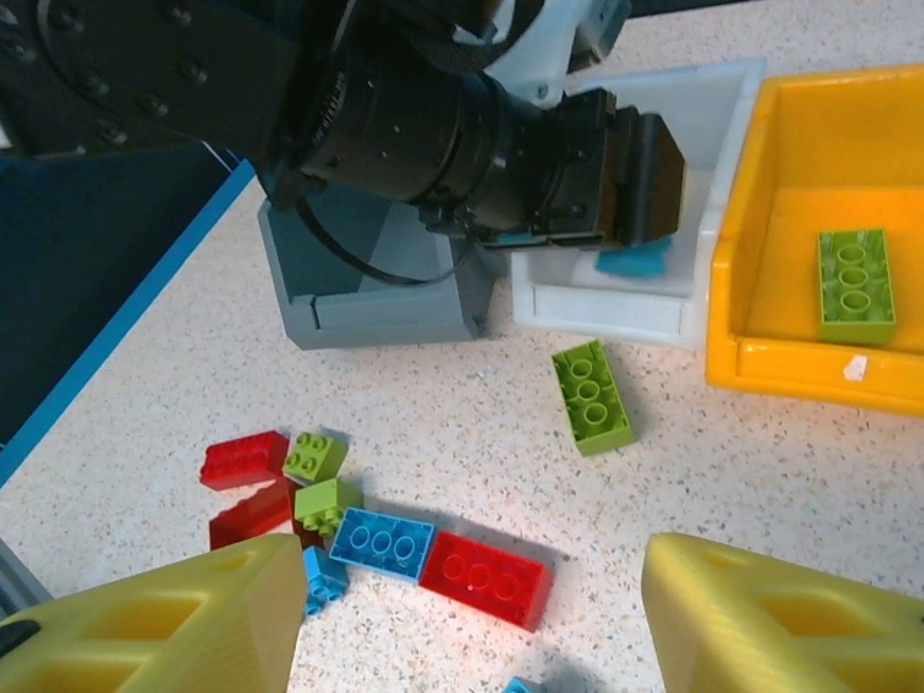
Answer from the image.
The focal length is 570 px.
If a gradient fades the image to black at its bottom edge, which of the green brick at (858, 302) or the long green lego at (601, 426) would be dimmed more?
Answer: The long green lego.
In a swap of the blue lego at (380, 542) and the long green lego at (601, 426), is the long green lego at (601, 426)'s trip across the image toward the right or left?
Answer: Left.
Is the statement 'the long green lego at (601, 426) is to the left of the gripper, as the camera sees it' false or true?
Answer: False.
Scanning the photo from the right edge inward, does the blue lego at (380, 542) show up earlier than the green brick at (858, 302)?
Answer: No.
